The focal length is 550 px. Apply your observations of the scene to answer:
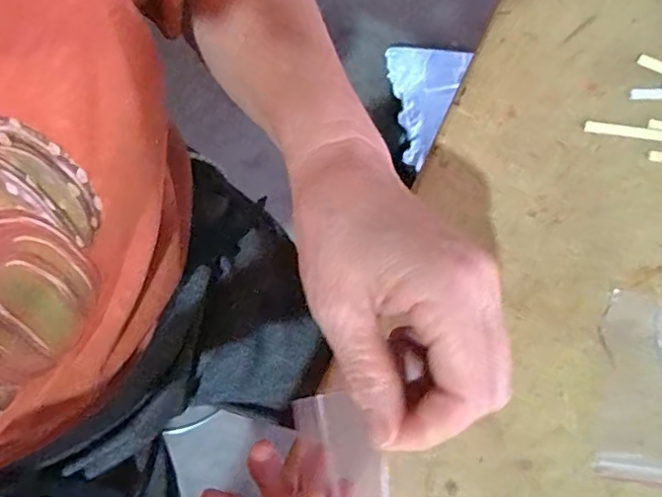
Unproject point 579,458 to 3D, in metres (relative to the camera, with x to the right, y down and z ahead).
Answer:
(0.125, 0.106, 0.277)

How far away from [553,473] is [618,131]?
0.19 meters

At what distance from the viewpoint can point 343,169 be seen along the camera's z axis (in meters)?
0.23

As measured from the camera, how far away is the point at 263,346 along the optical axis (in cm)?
48.0

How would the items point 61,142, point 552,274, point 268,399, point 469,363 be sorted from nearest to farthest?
point 469,363 < point 61,142 < point 552,274 < point 268,399

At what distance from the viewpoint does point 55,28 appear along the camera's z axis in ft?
0.71

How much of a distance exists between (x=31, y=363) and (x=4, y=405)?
0.03m

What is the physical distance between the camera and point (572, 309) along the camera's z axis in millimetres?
297

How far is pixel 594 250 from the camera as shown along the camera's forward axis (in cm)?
30.6

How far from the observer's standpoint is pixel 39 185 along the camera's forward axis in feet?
0.79

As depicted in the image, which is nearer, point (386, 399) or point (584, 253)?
point (386, 399)

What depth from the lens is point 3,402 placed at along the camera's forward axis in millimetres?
275

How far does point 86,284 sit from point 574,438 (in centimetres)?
25.9

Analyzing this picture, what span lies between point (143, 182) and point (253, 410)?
302mm

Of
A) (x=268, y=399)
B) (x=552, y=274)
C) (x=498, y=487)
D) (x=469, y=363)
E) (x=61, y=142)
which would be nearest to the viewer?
(x=469, y=363)

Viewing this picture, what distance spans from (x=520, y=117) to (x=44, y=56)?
9.62 inches

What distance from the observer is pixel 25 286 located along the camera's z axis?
255 millimetres

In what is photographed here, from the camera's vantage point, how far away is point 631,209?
31.2cm

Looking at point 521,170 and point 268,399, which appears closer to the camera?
point 521,170

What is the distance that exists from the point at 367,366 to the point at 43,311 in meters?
0.17

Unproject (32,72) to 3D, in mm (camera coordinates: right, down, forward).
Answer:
(-118, -69, 217)

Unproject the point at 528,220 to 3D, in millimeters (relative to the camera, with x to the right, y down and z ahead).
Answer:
(108, -15, 309)

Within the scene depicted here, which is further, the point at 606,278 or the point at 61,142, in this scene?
the point at 606,278
